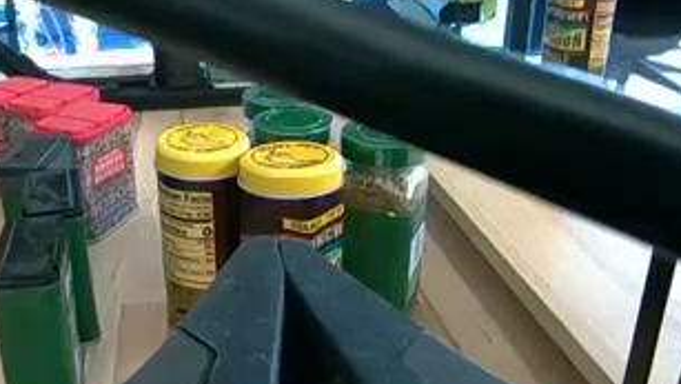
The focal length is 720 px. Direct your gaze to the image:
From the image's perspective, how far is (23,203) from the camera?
257 mm

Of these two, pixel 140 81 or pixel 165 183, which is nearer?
pixel 165 183

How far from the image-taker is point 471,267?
468 mm

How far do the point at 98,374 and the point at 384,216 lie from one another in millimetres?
165

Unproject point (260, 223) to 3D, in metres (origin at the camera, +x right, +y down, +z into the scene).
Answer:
(-0.038, 0.014, 0.338)

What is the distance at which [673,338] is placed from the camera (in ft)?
1.022

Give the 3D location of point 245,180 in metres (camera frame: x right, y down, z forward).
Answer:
(-0.045, -0.005, 0.336)

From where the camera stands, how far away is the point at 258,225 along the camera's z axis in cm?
33.9

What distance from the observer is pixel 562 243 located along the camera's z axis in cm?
43.7

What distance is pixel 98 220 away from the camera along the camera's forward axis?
48.0 cm

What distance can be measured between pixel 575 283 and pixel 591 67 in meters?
0.284

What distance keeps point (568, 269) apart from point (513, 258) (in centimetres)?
2.8

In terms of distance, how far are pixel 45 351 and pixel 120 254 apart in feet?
0.826

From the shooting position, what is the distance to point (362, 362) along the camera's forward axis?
71mm

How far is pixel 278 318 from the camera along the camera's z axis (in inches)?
3.13

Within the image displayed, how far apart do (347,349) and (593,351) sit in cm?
30.1

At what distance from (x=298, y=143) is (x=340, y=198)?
0.034 m

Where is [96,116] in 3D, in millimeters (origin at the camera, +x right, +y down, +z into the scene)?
(-172, -53, 484)

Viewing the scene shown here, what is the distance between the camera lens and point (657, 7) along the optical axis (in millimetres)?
2378
